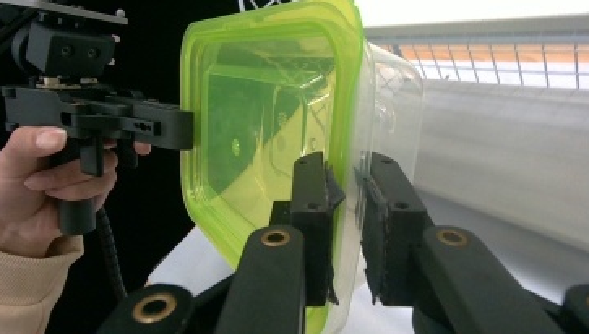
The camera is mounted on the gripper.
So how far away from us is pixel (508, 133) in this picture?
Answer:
Around 33.6 centimeters.
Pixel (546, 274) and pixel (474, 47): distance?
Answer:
Around 24.9 centimeters.
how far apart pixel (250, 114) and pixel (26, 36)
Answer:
Around 16.6 centimeters.
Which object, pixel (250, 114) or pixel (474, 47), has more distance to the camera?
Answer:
Pixel (474, 47).
